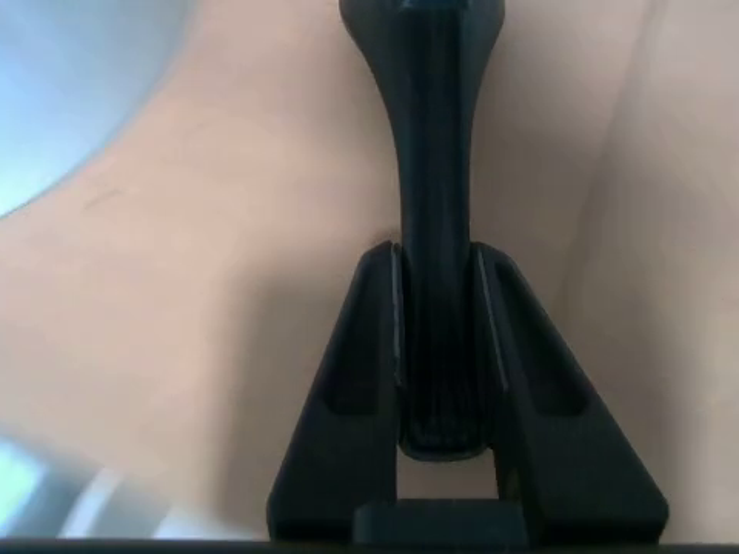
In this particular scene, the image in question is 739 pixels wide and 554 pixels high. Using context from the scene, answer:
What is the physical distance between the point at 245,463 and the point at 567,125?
138mm

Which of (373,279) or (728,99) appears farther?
(728,99)

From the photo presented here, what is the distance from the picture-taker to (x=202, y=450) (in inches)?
5.22

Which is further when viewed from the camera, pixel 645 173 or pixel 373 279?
pixel 645 173

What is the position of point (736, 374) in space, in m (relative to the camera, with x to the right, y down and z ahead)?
(0.102, 0.027, 0.133)

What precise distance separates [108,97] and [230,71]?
36 mm

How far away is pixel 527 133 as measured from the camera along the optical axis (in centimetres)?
15.6

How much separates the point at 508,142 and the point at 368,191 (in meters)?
0.05

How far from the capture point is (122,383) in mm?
137

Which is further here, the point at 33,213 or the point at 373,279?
the point at 33,213

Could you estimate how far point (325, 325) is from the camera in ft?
0.46

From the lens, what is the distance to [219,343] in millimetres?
139

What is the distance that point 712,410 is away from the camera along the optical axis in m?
0.13

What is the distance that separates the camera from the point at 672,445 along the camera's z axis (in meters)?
0.13

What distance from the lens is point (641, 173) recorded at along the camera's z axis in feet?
0.50

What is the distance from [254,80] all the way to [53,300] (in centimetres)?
8.7

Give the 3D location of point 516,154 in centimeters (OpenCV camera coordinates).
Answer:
(4.6, -3.8, 15.4)
